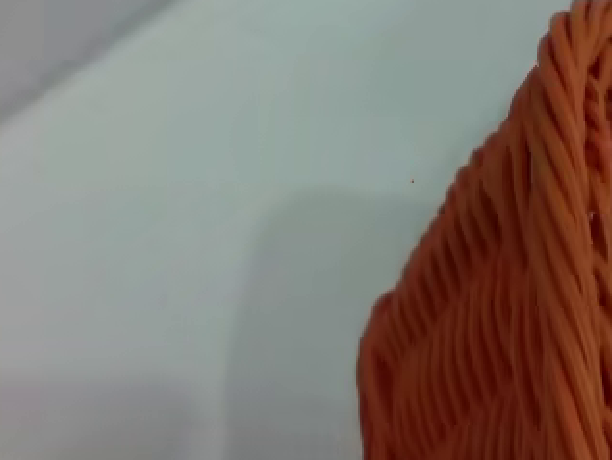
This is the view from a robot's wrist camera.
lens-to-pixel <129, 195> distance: 19.9 inches
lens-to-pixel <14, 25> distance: 19.1 inches
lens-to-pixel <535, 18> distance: 21.8 inches
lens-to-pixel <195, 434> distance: 17.9 inches
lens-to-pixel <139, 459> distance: 17.7 inches
